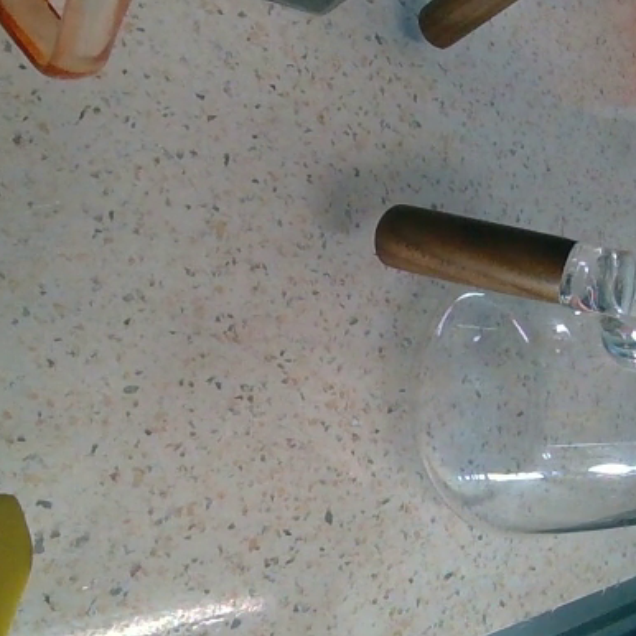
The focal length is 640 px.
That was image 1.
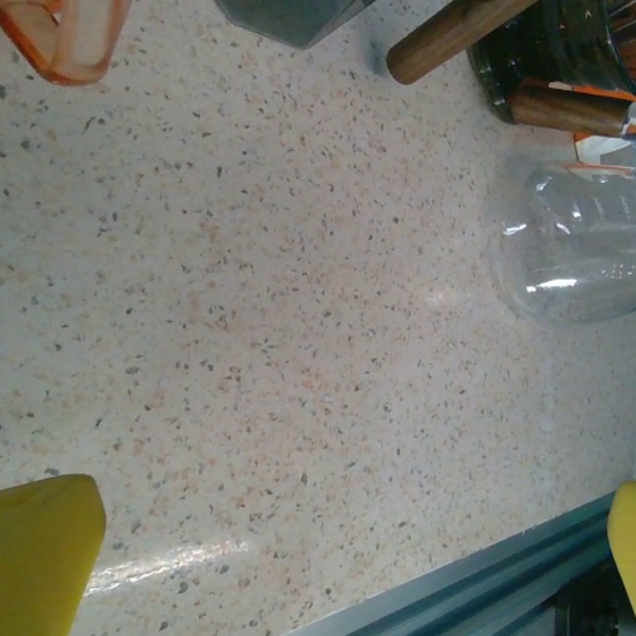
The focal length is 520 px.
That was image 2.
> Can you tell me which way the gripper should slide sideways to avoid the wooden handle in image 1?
left
